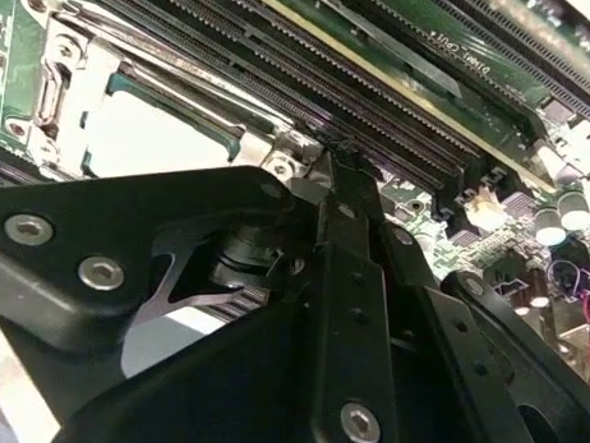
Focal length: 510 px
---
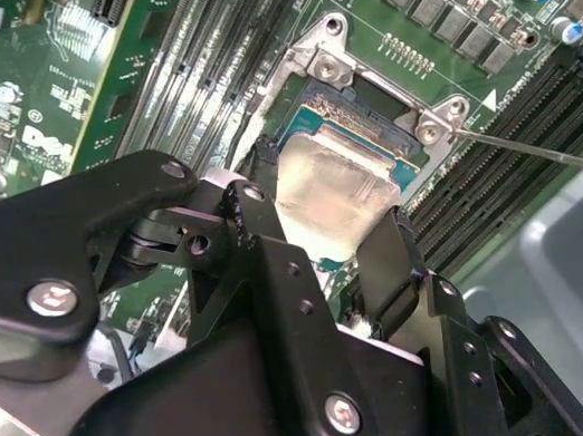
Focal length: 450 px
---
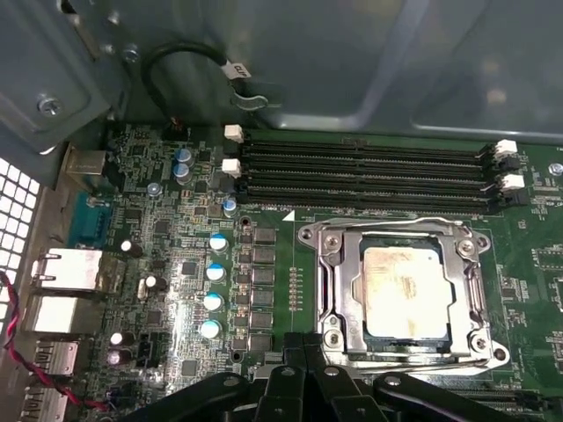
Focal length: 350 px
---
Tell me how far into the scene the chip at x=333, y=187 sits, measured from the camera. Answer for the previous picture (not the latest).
Approximately 5.7 inches.
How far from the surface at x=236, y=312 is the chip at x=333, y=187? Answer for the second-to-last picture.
I get 2.5 inches.
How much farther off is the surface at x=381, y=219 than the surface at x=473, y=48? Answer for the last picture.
Estimated 1.6 inches.
